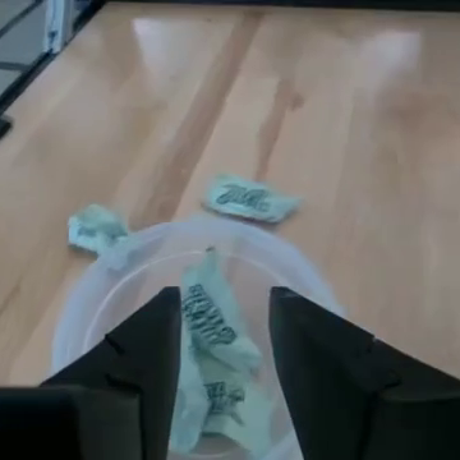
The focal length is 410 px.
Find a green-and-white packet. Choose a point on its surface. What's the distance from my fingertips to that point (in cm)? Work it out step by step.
Where the fingertips would meet: pixel (224, 302), depth ≈ 10.9 cm
Green-and-white packet: pixel (239, 197), depth ≈ 25.2 cm
Ahead = object depth - fingertip depth = 25.2 - 10.9 = 14.3 cm
Right of the fingertips ≈ 2.3 cm
Down from the fingertips ≈ -4.0 cm
Straight-line distance = √(ahead² + right² + down²) = √(14.3² + 2.3² + (-4.0)²) = 15.0 cm
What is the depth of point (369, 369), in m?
0.063
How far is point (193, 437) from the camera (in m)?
0.156
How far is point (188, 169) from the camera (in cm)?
27.8
